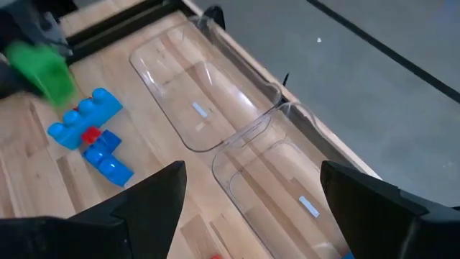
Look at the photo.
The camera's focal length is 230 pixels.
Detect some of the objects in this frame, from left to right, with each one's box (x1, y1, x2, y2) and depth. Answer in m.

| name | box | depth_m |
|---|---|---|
| blue toy block | [47, 88, 122, 150] | 0.456 |
| red toy block | [81, 126, 101, 144] | 0.426 |
| blue toy block | [83, 145, 134, 187] | 0.395 |
| blue toy block | [93, 130, 121, 153] | 0.429 |
| clear plastic bin | [130, 17, 281, 152] | 0.501 |
| clear plastic bin | [212, 103, 348, 259] | 0.414 |

